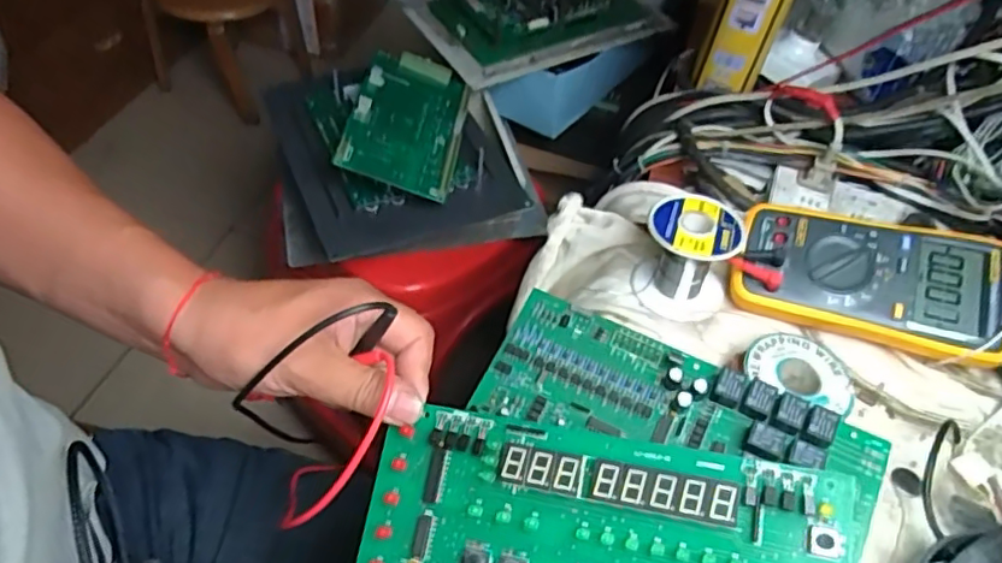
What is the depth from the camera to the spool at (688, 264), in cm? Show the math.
Opposite edges: (705, 196), (673, 319)
Real span across the line of sight ≈ 8.9 cm
Span in pixels = √((705 − 673)² + (319 − 196)²) = 127 px
Focal length ≈ 690 px
Depth = focal length × real span ÷ span in pixels = 690 × 8.9 ÷ 127 = 48.4 cm
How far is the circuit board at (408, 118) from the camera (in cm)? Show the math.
Opposite edges: (429, 58), (383, 183)
Real span across the line of sight ≈ 14.5 cm
Span in pixels = √((429 − 383)² + (183 − 58)²) = 133 px
Depth = focal length × real span ÷ span in pixels = 690 × 14.5 ÷ 133 = 75.2 cm
